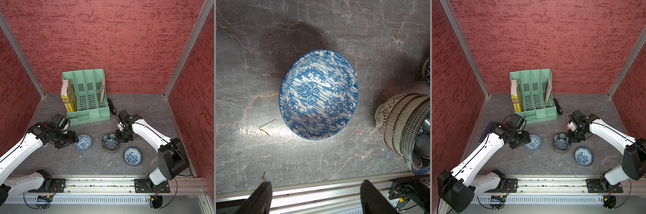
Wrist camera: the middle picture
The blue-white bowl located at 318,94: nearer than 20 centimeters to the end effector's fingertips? Yes.
